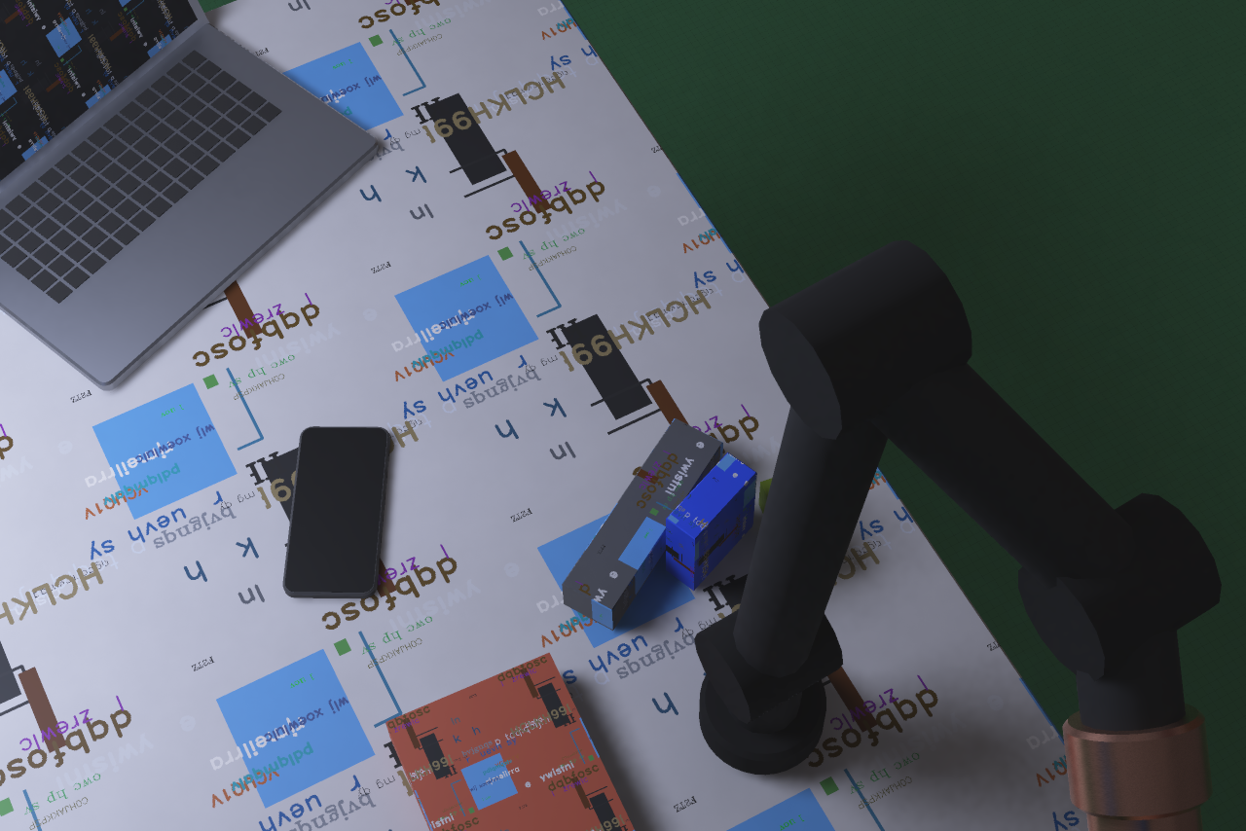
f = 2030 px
> How far is the box located at column 639, row 525 located from pixel column 925, row 537 (m)?
0.23 m
> Estimate the distance from the camera to pixel column 1193, row 690. Give it in m.
2.43 m
> How far does the laptop located at column 145, row 171 sit from pixel column 532, row 774 (m)?
0.66 m
> Distance from pixel column 10, row 298 to the phone located at column 337, row 513 (m)?
0.35 m
> Please give distance of pixel column 330, row 184 from pixel column 995, row 371. Give it in m.
1.19 m
> Find the depth of the box located at column 639, row 525. Give it in m.
1.55 m
> From pixel column 221, row 0, how far is pixel column 1193, row 690 (m)?
1.70 m
> what is distance of the laptop located at column 145, row 171 to the camera
Give it in m.
1.76 m
